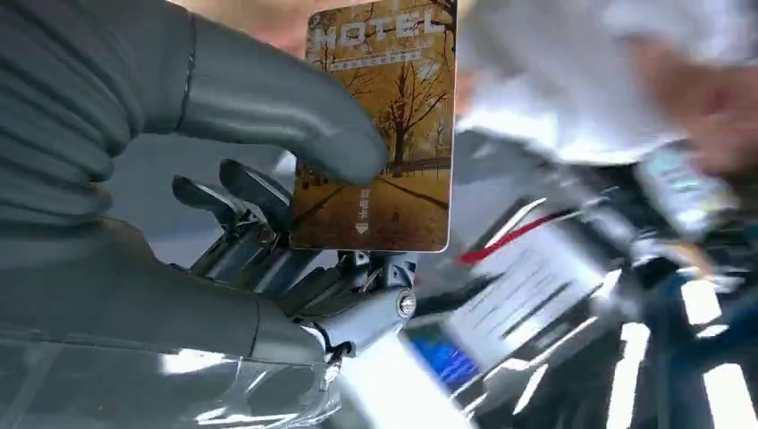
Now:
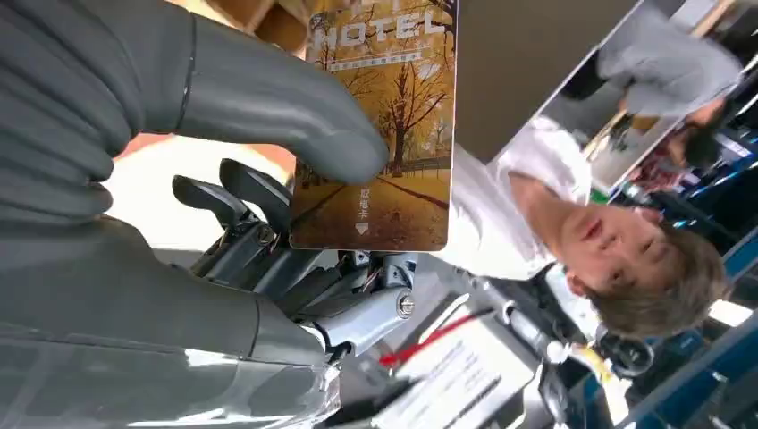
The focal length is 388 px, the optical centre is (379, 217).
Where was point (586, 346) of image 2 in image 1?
[684, 243]
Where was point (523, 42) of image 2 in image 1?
out of view
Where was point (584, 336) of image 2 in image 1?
[684, 231]
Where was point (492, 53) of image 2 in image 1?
out of view
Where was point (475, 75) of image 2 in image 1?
out of view
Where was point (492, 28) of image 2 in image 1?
out of view
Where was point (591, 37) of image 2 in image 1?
out of view
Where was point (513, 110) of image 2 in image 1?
out of view
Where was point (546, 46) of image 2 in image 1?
out of view
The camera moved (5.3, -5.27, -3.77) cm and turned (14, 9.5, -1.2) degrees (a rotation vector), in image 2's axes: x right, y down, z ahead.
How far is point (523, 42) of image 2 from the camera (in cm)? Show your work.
Match in image 1: out of view, so can't triangulate
Depth by eye ≈ 33.4 cm
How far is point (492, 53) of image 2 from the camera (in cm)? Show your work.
Match in image 1: out of view, so can't triangulate
Depth by eye ≈ 34.9 cm
